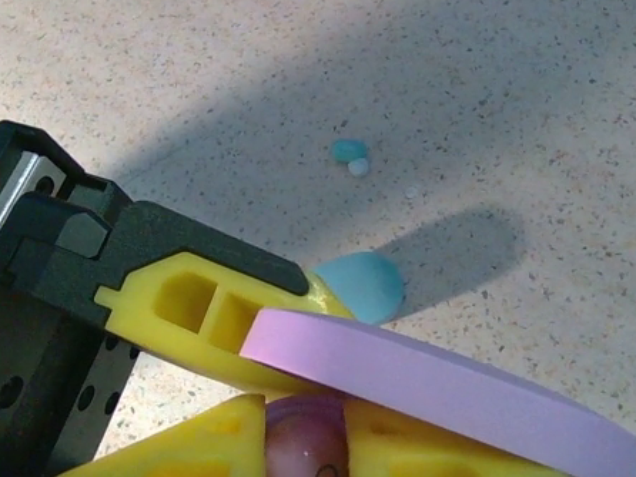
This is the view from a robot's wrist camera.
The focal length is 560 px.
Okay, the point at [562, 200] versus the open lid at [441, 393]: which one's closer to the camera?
the open lid at [441, 393]

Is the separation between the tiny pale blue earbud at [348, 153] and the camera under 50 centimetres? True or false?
true

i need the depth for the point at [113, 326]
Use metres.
0.100 metres

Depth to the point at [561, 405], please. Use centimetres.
6.9 centimetres

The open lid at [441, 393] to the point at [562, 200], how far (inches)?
10.8 inches

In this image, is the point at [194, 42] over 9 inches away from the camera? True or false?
true

